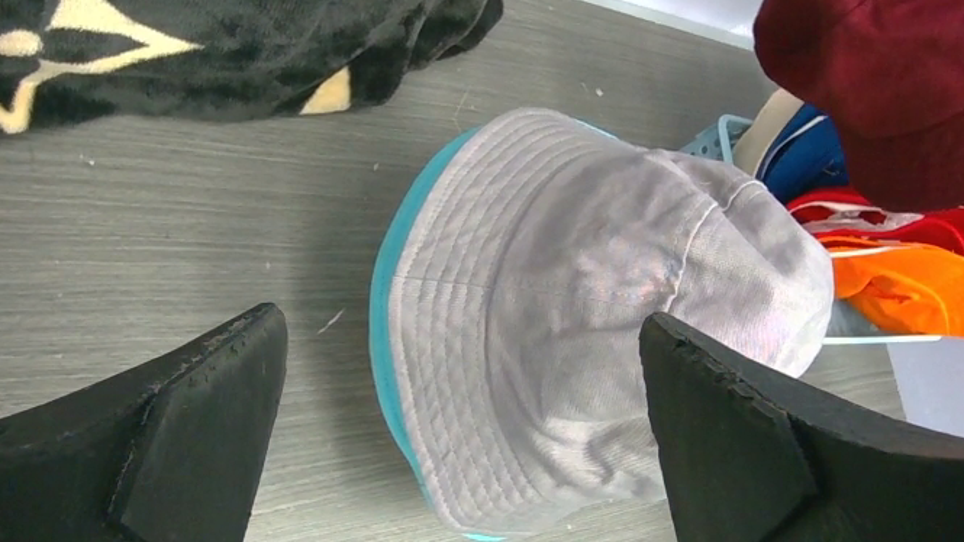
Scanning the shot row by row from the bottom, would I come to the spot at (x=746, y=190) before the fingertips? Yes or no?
No.
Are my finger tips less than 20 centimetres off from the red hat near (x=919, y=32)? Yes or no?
No.
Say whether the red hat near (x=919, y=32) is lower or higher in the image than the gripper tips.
Higher.
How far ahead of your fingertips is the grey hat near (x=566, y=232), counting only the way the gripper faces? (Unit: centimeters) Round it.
9 centimetres.
